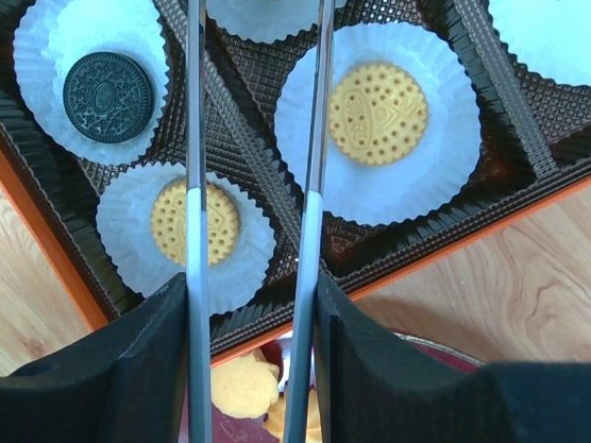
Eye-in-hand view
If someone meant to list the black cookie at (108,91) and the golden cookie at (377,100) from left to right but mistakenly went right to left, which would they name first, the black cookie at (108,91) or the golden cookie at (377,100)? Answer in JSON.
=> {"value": "the golden cookie"}
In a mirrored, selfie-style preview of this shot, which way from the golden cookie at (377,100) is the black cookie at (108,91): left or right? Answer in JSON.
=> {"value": "right"}
